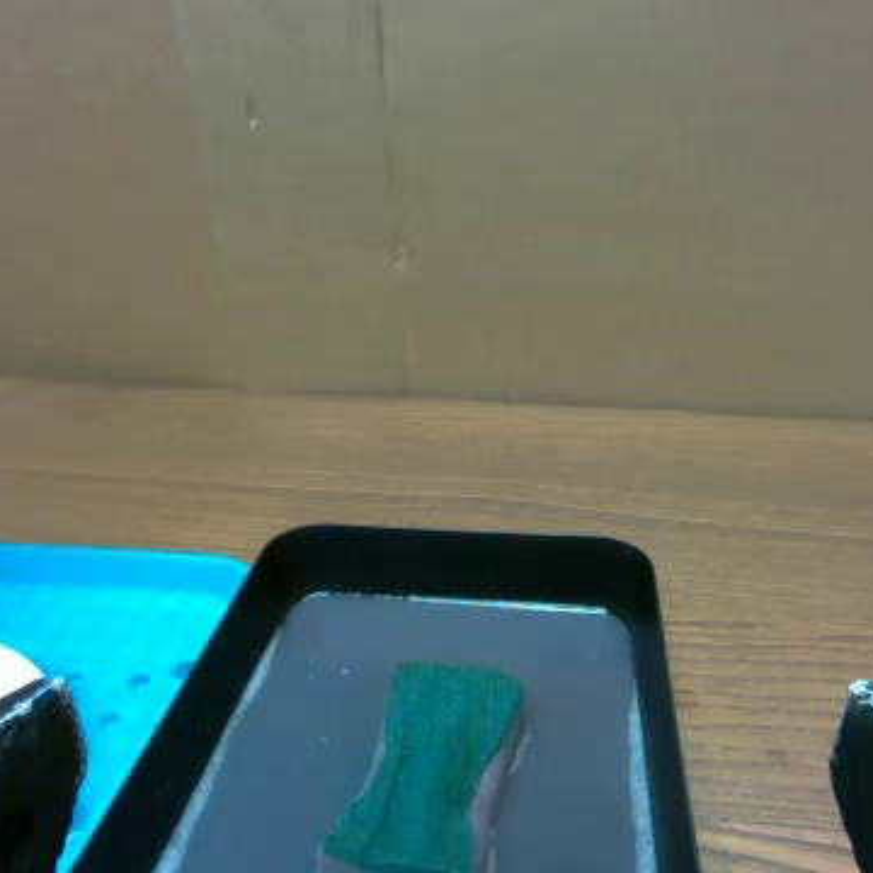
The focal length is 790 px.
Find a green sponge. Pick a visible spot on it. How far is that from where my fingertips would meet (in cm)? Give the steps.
Where the fingertips would meet: at (452, 722), depth ≈ 9.5 cm
Green sponge: at (415, 825), depth ≈ 26.3 cm
Ahead = object depth - fingertip depth = 26.3 - 9.5 = 16.8 cm
Right of the fingertips ≈ -1.3 cm
Down from the fingertips ≈ 9.7 cm
Straight-line distance = √(ahead² + right² + down²) = √(16.8² + (-1.3)² + 9.7²) = 19.4 cm
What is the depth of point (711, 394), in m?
0.60
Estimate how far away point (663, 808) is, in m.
0.28
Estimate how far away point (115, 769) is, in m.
0.31
